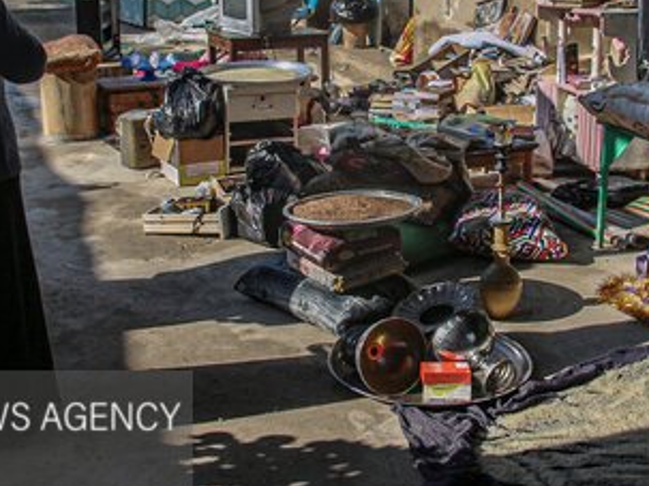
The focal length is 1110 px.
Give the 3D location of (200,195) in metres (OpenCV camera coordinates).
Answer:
(-0.81, -0.31, 7.37)

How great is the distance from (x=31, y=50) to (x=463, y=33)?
7.11m

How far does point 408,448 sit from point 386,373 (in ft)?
1.53

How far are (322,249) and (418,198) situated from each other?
2.77 feet

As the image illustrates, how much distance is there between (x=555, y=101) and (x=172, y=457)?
16.8 feet

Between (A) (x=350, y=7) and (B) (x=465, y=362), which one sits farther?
(A) (x=350, y=7)

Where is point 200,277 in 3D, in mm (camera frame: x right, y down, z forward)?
(-682, 186, 6213)

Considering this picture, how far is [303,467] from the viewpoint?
414cm

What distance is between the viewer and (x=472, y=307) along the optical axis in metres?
5.12

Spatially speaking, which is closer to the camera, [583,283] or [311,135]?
[583,283]

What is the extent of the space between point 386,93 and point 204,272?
405 cm

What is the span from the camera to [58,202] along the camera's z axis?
7722 millimetres

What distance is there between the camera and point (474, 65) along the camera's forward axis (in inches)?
379

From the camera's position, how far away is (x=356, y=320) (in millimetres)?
5233

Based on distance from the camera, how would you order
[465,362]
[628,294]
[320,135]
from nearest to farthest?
[465,362]
[628,294]
[320,135]

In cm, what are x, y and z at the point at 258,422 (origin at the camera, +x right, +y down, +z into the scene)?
(-26, 71, 449)

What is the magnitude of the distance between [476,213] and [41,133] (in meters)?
4.80

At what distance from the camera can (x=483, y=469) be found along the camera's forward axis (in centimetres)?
405

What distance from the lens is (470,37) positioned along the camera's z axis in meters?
10.2

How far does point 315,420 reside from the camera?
14.7 ft

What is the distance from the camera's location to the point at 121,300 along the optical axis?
5867mm

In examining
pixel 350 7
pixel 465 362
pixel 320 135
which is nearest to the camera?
pixel 465 362
